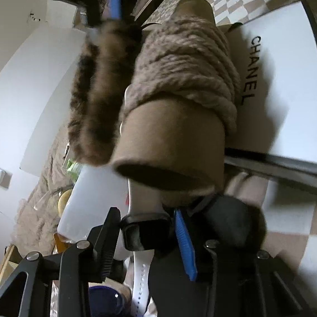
Measured from the camera, the white strap seen at (141, 271) is 6.0in away.
Looking at the spot at pixel (55, 88) and the spot at pixel (191, 246), the camera sits closer to the spot at pixel (191, 246).
The segment joining the white strap seen at (141, 271) and the spot at pixel (182, 37) has a length of 7.8in.
